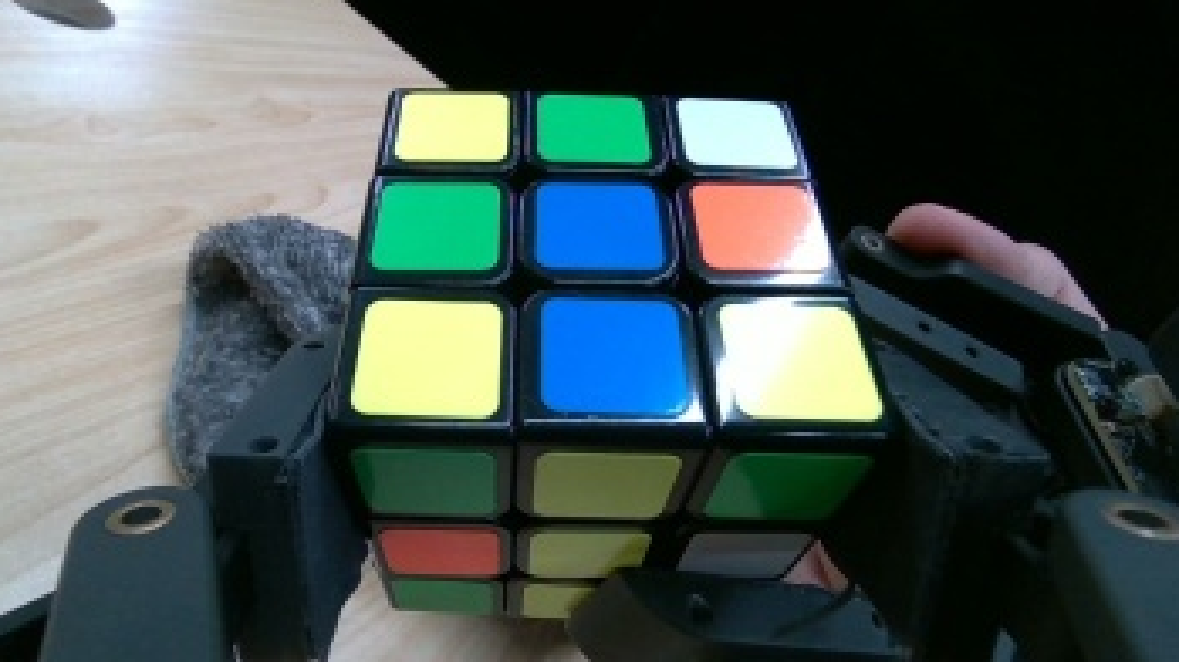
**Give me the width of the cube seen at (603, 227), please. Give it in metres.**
0.059 metres

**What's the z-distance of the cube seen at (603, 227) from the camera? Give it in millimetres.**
91 millimetres or so.

